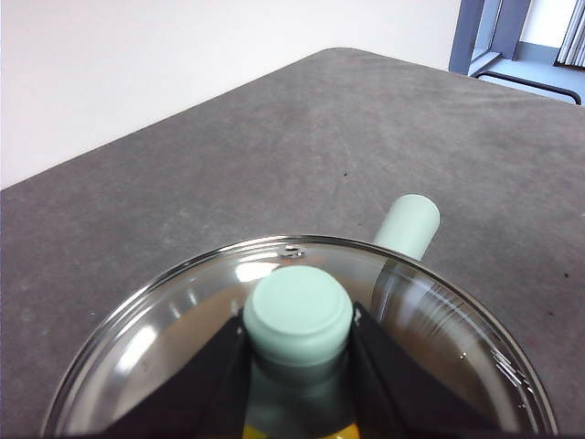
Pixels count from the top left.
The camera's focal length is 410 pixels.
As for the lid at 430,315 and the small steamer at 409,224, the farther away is the small steamer.
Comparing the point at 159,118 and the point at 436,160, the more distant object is the point at 159,118.
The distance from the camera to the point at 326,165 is 512 millimeters.
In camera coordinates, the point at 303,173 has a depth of 498 millimeters.
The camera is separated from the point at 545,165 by 505 millimeters.
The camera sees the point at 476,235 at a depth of 412 millimeters.
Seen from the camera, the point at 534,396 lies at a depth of 134 millimeters.
